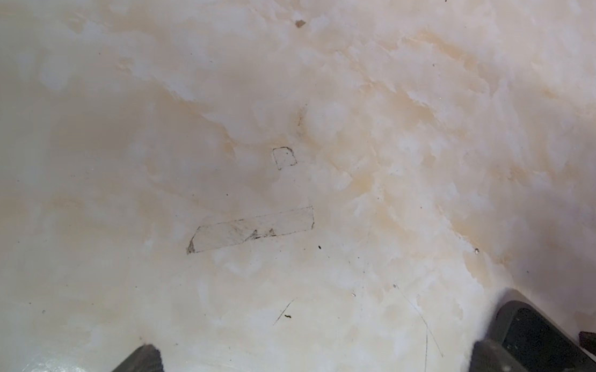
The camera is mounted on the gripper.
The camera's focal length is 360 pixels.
**Distance of the spot at column 63, row 239 from the lens in centimetres?**
17.2 centimeters.

**How do the spot at column 162, row 81 and the spot at column 429, row 175 compare, which is closer to the camera?**
The spot at column 162, row 81.

**If I drew a straight line from the spot at column 539, row 224 to the spot at column 429, row 175, how long would it be in centimetres?**
9.8 centimeters.

**the depth at the spot at column 539, row 224 in centimetres?**
25.5 centimeters.

**Distance of the spot at column 13, row 273 from the lens in centimetres?**
16.6 centimeters.

**What's the depth to the spot at column 385, row 13 in centimetres?**
23.0 centimeters.

**How far into the scene is the spot at column 218, row 329, counting from the camera in centimetres?**
18.8 centimeters.

**The spot at column 63, row 239 to the spot at column 218, row 329, how far in centimetres?**
8.3 centimeters.

